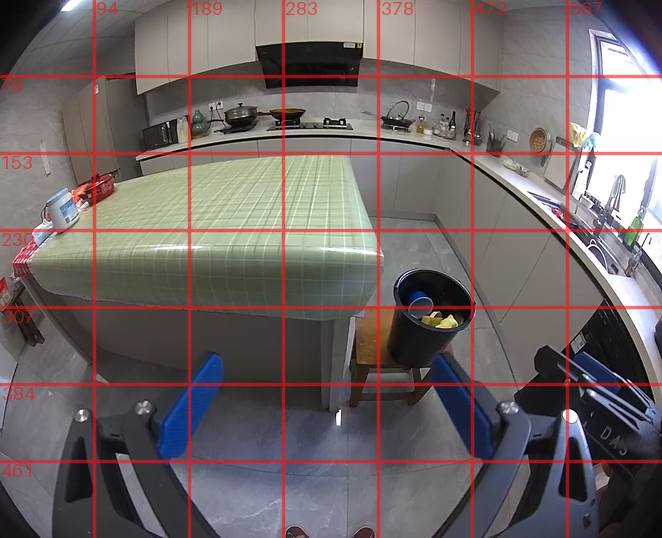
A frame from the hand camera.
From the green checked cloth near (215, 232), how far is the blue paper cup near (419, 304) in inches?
~24.2 inches
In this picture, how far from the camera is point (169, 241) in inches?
About 19.2 inches from the camera.
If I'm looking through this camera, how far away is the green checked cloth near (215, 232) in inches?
20.1 inches or so.
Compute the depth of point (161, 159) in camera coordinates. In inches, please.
Approximately 73.3 inches.
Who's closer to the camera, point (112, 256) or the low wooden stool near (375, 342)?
Point (112, 256), it seems.
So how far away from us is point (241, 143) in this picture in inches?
Looks like 72.1 inches.
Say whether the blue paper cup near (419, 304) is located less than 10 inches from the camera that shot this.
nope
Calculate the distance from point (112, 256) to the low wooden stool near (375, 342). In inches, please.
Straight line: 33.3 inches.
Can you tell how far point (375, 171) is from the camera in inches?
I'd say 79.0 inches.
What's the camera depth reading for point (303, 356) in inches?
Its depth is about 39.3 inches.
